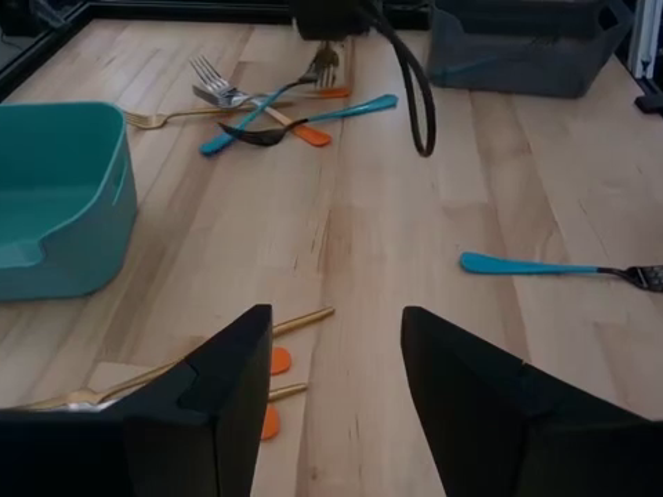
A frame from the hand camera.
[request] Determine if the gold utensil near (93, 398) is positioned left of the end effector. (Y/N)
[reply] Y
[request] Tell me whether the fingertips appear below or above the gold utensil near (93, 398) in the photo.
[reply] above
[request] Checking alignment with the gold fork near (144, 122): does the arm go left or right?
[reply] left
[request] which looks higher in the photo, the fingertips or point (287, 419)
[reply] the fingertips
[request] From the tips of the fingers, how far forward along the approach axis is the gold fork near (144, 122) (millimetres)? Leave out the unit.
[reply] 386
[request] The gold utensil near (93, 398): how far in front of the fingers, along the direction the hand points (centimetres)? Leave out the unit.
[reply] 12.3
